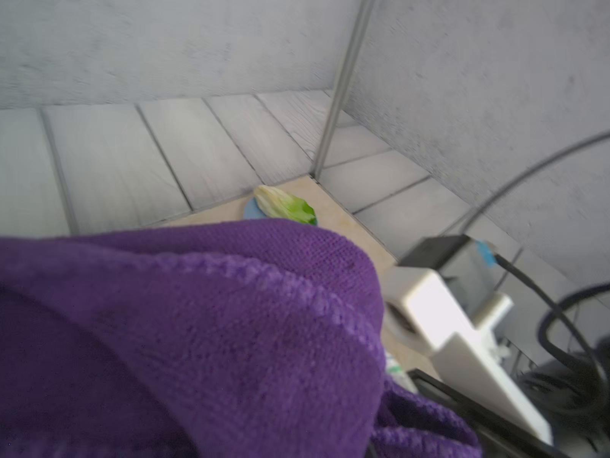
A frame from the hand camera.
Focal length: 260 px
**Question:** Let me know how far beyond the spot at pixel [135, 58] the spot at pixel [384, 69] sits along the viewing direction. I need it in millimetres.
**Answer:** approximately 237 millimetres

